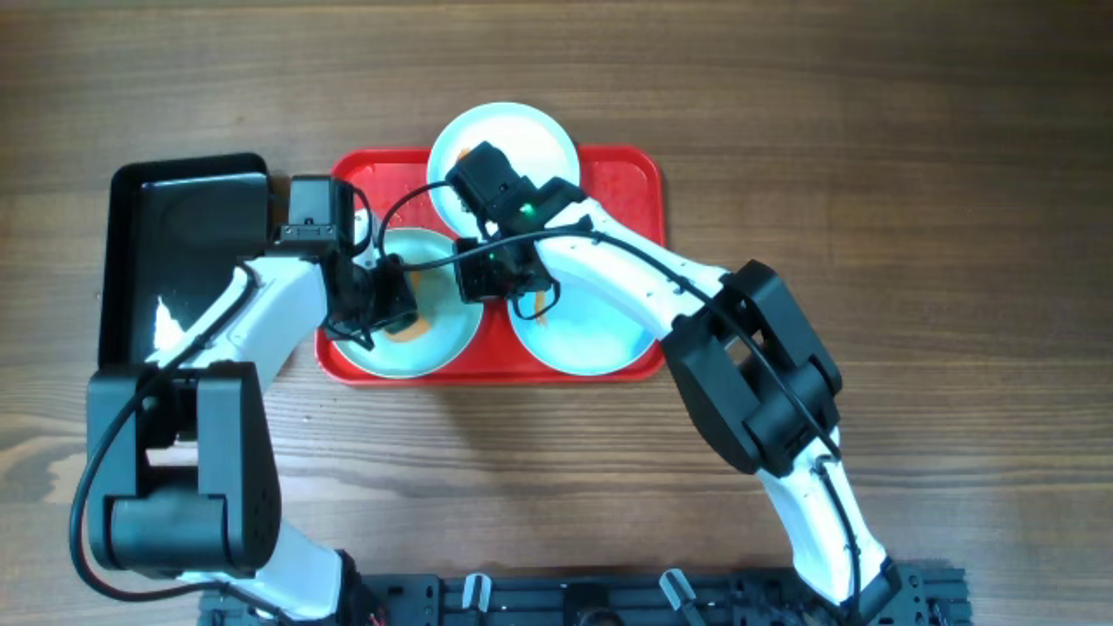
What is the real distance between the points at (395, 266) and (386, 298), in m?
0.03
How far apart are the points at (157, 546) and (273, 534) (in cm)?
6.6
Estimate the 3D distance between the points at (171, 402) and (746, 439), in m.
0.36
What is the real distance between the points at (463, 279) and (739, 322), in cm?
34.9
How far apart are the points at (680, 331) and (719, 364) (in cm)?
3.2
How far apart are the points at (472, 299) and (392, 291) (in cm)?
8.3
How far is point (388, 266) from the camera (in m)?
0.82
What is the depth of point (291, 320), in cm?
58.5
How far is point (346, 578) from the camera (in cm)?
70.1
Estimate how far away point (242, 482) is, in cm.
44.7
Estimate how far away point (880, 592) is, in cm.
68.0
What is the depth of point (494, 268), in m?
0.80
